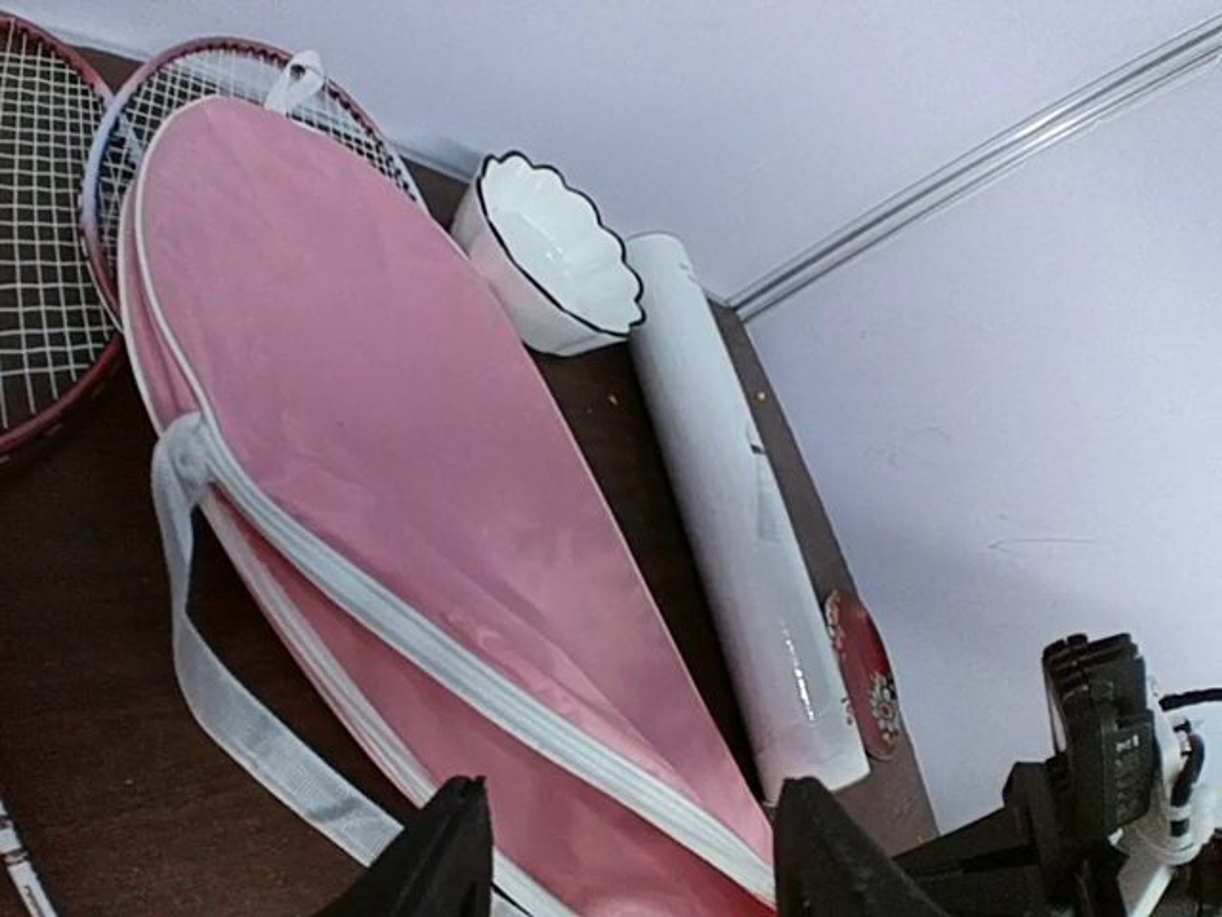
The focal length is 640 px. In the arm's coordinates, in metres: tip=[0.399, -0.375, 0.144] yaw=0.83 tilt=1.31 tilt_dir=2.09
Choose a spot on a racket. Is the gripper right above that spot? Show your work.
Racket: at (235, 67)
Where the gripper would land: (306, 843)
Error right in the image ≈ -0.190 m
Error up in the image ≈ 0.299 m
Image right, in the arm's axes = (cos(yaw), sin(yaw)) = (cos(0.83), sin(0.83)) = (0.675, 0.738)
Image up, in the arm's axes = (-sin(yaw), cos(yaw)) = (-0.738, 0.675)
Move = error right × image right + error up × image up = -0.190 × (0.675, 0.738) + 0.299 × (-0.738, 0.675) = (-0.349, 0.062) m
New position = tip + move = (0.399, -0.375) + (-0.349, 0.062) = (0.050, -0.313) m
Length of the move = √((-0.349)² + 0.062²) = 0.354 m
Lined up (within 0.02 m)? 0.354 ≥ 0.02, so no
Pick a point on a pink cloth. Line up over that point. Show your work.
Pink cloth: at (375, 390)
Where the gripper would land: (306, 843)
Error right in the image ≈ -0.033 m, after correcting for the viewing angle (in raw pixels, the point is right of the landing spot)
Error up in the image ≈ 0.157 m
Image right, in the arm's axes = (cos(yaw), sin(yaw)) = (cos(0.83), sin(0.83)) = (0.675, 0.738)
Image up, in the arm's axes = (-sin(yaw), cos(yaw)) = (-0.738, 0.675)
Move = error right × image right + error up × image up = -0.033 × (0.675, 0.738) + 0.157 × (-0.738, 0.675) = (-0.138, 0.082) m
New position = tip + move = (0.399, -0.375) + (-0.138, 0.082) = (0.261, -0.293) m
Length of the move = √((-0.138)² + 0.082²) = 0.161 m
Lined up before moving (within 0.02 m)? 0.161 ≥ 0.02, so no
